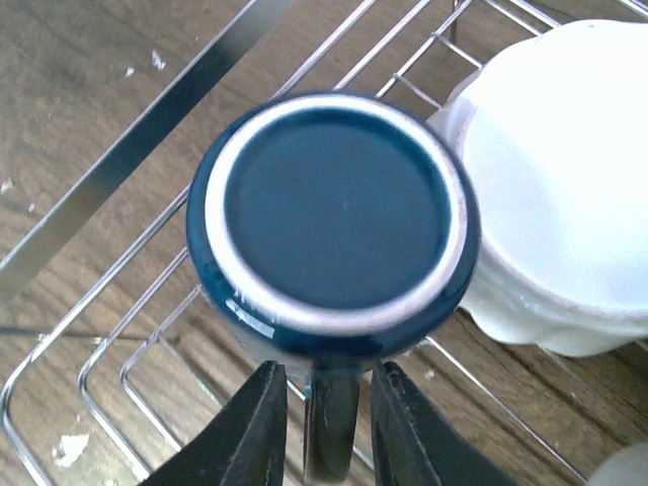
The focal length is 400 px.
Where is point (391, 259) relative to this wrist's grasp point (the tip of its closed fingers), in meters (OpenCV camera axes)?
(0.015, -0.030, 0.002)

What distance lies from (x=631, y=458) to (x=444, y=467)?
0.132 m

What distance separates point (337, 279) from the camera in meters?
0.095

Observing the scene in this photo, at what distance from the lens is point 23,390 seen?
8.94 inches

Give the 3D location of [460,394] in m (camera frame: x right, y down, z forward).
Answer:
(0.070, 0.077, 0.198)

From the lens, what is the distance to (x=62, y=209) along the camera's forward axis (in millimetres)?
116

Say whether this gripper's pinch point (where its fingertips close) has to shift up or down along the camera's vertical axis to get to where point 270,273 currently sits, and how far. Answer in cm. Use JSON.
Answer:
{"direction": "up", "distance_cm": 2.7}

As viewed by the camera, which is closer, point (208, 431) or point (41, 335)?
point (208, 431)

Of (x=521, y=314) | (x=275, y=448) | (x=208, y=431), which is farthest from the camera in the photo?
(x=521, y=314)

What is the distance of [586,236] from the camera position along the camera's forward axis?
0.135m

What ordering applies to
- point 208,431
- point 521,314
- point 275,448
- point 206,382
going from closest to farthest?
point 208,431 < point 275,448 < point 521,314 < point 206,382

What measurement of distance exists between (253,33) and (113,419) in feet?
0.694

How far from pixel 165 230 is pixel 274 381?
176mm

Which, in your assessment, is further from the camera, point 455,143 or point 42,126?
point 42,126

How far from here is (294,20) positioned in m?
0.245

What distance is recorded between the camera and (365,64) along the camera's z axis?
0.767ft

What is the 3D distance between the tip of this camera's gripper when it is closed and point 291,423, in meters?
0.127

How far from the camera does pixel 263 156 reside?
0.341 ft

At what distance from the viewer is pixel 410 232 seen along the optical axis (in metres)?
0.100

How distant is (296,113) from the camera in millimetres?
107

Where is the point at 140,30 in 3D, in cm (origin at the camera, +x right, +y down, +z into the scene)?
(-12.0, -13.9, 25.7)

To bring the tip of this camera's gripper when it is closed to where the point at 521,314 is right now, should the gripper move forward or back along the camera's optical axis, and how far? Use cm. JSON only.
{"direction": "forward", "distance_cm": 5.1}

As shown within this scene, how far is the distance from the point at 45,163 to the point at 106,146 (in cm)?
4.3

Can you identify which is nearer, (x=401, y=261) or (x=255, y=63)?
(x=401, y=261)

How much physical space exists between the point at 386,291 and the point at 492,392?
140mm

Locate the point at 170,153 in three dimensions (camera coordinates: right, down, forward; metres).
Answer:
(-0.092, -0.055, 0.240)

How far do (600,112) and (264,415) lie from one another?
0.153 metres
